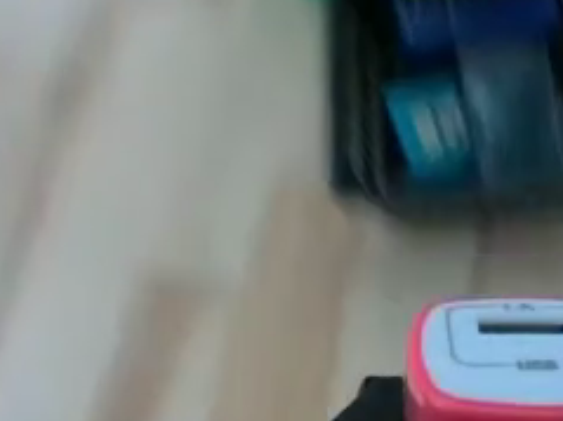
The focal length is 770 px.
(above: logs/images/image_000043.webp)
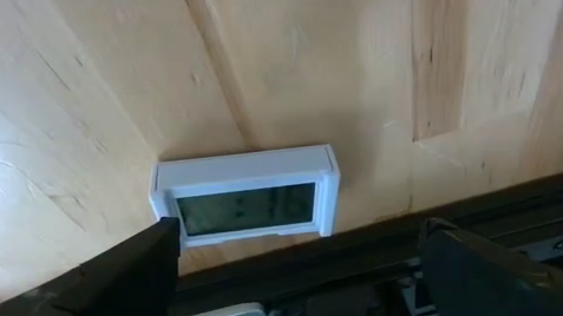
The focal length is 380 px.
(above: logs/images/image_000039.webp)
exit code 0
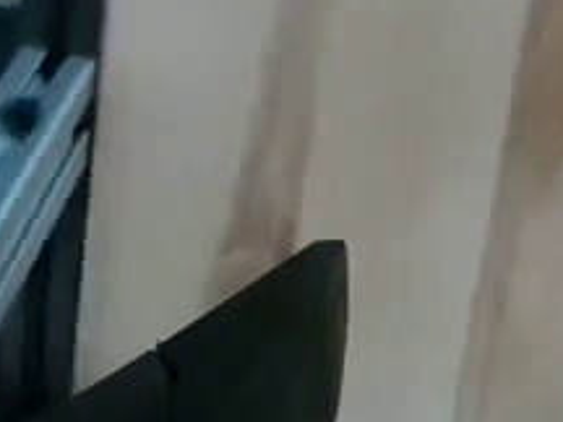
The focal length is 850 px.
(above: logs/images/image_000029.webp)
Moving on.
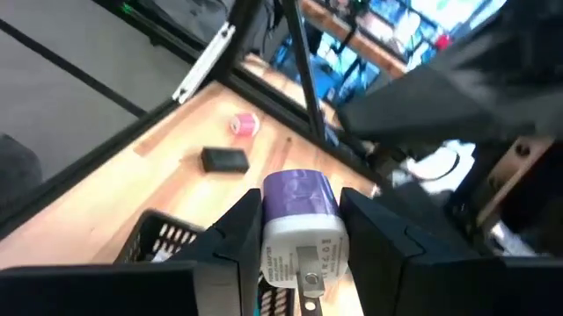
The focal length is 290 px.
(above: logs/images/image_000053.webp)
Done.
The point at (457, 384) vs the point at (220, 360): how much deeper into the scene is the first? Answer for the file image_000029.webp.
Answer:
roughly 5.0 in
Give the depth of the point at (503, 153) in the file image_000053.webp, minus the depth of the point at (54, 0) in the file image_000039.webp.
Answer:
1.3 in
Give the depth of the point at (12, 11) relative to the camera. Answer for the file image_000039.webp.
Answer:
roughly 3.6 in
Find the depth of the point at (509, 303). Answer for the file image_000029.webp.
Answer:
roughly 7.6 in
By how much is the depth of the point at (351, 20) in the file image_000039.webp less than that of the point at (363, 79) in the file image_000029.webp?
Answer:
3.3 in
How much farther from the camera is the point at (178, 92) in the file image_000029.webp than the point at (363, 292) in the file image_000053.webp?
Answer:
4.9 in
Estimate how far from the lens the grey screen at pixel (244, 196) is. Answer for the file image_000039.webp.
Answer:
roughly 5.2 in
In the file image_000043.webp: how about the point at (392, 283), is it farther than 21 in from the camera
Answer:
no
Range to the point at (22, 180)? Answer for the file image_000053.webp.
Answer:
roughly 10.4 in
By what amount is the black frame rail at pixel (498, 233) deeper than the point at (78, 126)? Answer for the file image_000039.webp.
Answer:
roughly 1.8 in
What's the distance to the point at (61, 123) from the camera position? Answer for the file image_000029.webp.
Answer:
roughly 8.2 in
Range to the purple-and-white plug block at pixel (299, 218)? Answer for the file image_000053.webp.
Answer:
roughly 3.6 in
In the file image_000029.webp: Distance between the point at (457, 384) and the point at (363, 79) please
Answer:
roughly 3.0 in
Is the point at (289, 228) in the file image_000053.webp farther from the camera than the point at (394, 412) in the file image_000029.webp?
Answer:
no
